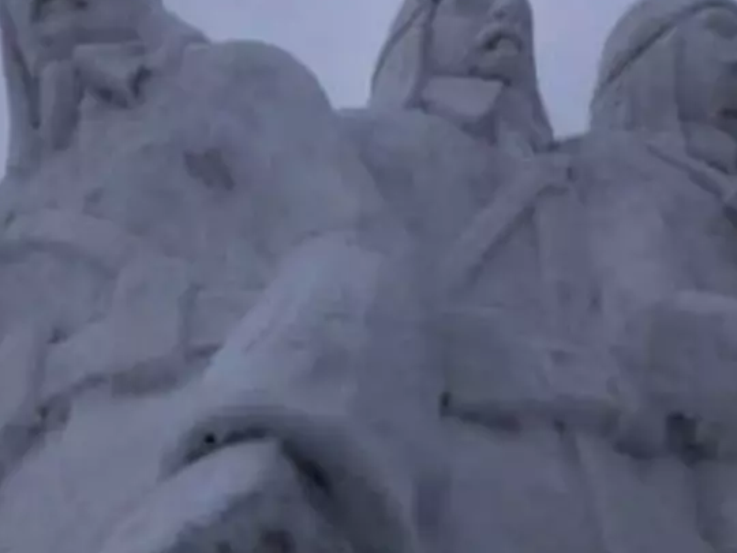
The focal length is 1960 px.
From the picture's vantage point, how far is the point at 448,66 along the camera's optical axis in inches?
273

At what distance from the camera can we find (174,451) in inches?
154

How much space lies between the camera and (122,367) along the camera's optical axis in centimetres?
503

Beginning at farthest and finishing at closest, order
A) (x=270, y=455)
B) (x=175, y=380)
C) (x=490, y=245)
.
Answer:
(x=490, y=245)
(x=175, y=380)
(x=270, y=455)

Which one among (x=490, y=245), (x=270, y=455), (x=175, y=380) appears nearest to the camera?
(x=270, y=455)

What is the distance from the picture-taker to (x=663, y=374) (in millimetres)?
5610

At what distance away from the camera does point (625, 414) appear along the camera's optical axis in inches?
215

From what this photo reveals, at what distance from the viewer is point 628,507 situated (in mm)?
5221

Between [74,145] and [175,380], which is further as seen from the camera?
[74,145]

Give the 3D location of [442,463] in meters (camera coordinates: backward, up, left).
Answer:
(-4.48, -0.42, -0.17)

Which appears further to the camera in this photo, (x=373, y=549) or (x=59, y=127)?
(x=59, y=127)

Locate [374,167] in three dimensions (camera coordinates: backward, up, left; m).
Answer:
(-6.28, 0.35, -0.02)

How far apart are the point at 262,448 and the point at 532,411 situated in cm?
169

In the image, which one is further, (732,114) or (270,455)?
(732,114)

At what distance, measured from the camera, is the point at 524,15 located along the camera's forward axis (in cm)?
704

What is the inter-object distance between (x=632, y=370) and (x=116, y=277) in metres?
1.49

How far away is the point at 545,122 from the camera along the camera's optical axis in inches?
273

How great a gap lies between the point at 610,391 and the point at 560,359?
0.53 feet

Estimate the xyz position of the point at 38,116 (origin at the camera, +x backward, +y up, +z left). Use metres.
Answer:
(-6.55, 0.54, 1.11)

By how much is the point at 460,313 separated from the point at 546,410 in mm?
362

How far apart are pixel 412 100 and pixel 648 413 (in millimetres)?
1706

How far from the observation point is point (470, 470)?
16.7 ft

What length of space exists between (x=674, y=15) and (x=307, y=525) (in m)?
3.87
